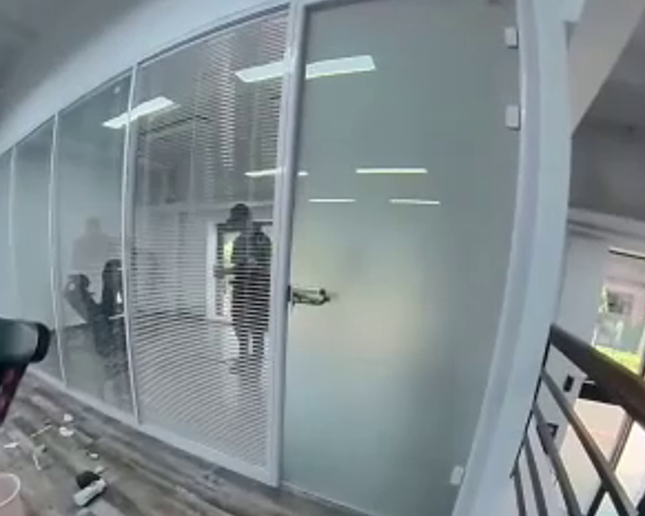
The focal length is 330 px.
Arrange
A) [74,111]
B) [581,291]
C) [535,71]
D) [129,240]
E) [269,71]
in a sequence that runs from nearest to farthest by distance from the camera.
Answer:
1. [535,71]
2. [269,71]
3. [129,240]
4. [74,111]
5. [581,291]

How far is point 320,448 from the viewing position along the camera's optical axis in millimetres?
1287

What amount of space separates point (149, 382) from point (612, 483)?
2.067 meters

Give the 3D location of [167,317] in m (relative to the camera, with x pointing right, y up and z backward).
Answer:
(-0.810, -0.283, -1.646)

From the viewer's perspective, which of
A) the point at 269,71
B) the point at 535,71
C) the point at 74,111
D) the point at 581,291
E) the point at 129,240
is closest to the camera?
the point at 535,71

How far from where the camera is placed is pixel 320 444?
1289 mm

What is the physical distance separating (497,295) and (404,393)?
0.484 m

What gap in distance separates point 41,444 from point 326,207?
210.3 cm

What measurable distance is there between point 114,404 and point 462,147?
7.865 feet

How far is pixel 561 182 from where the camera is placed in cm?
94.3

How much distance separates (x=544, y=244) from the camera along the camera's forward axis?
0.955m

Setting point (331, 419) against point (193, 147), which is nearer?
point (331, 419)

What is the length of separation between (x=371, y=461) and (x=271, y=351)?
635 mm

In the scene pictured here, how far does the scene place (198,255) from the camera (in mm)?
1559

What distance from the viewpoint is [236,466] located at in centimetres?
144.1

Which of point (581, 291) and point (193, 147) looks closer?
point (193, 147)

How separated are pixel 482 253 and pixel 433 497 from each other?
95.9 cm

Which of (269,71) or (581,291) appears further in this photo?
(581,291)

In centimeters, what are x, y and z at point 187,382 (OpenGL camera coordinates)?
(-71.2, -61.8, -158.8)

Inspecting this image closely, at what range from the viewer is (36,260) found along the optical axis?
2330mm

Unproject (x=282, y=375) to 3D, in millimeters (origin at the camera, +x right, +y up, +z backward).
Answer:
(-173, -496, -1367)

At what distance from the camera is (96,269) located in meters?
1.920

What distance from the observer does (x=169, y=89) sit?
1.671 meters
